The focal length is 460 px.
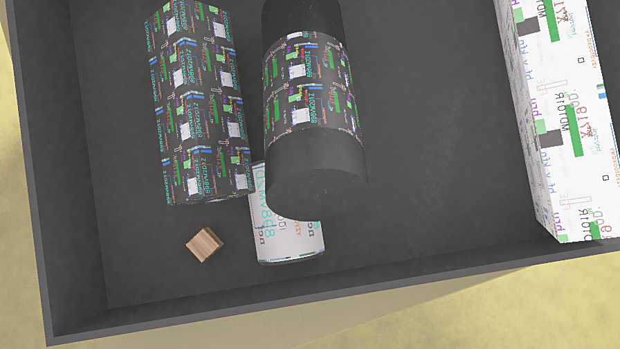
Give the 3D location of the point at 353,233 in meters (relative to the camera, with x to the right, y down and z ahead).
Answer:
(0.051, 0.070, 0.545)

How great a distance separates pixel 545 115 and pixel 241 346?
1.321 feet

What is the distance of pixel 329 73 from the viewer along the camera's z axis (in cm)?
40.9

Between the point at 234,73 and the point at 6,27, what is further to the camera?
the point at 6,27

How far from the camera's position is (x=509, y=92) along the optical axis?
55.8 cm

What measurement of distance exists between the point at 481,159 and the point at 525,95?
0.161 meters

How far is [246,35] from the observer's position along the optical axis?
56.1cm

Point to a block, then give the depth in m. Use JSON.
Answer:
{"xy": [204, 244], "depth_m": 0.516}

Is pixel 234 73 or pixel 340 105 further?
pixel 234 73

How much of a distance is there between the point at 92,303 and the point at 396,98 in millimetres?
417

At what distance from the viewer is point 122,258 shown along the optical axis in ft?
1.775

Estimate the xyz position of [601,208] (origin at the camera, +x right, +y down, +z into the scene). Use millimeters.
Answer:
(218, 25, 345)

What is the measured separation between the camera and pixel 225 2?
56.4cm

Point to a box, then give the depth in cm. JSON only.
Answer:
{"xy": [198, 104], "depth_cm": 44.8}

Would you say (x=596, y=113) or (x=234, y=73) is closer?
(x=596, y=113)

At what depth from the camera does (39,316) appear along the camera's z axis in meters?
1.239

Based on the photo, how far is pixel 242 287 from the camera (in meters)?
0.534

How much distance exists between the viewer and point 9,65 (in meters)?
1.288

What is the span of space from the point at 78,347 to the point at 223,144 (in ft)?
3.476
